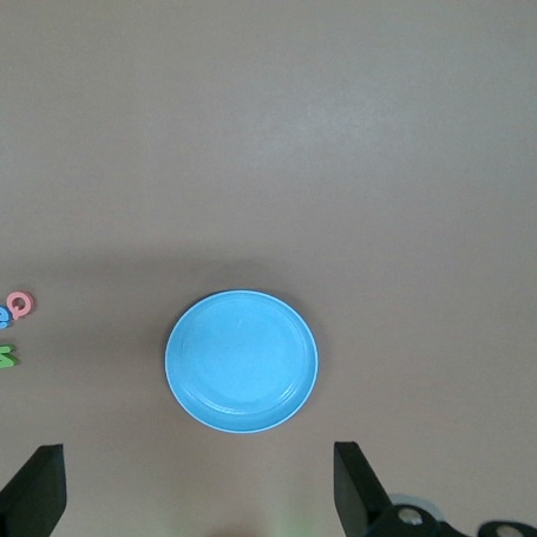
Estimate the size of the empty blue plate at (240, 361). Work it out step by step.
Actual size ≈ 19.9 cm
Edges: (164, 362), (318, 362)
Size in pixels = 318 − 164 = 154 px
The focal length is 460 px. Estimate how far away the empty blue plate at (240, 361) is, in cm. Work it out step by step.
Depth = focal length × actual size ÷ size in pixels = 460 × 19.9 ÷ 154 = 59.4 cm
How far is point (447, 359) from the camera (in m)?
0.60
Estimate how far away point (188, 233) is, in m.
0.58
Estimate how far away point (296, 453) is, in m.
0.64
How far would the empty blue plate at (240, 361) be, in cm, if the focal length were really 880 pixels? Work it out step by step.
Depth = focal length × actual size ÷ size in pixels = 880 × 19.9 ÷ 154 = 113.7 cm
